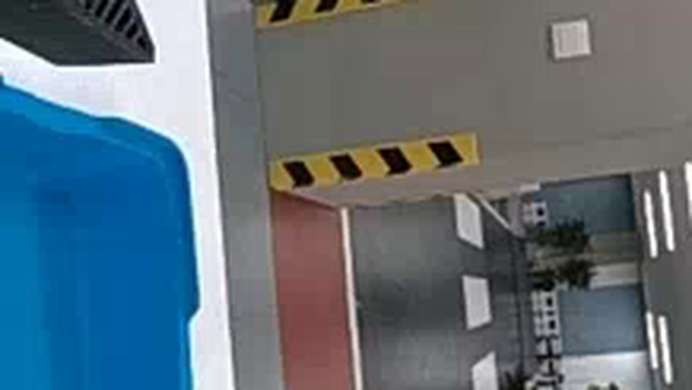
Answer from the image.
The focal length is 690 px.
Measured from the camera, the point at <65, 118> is 39.7 cm away.
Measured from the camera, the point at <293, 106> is 267.6 cm away.
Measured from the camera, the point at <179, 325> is 47.2 cm away.
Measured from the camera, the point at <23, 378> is 43.2 cm away.
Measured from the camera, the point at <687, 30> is 225.4 cm away.
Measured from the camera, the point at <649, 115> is 224.8 cm away.
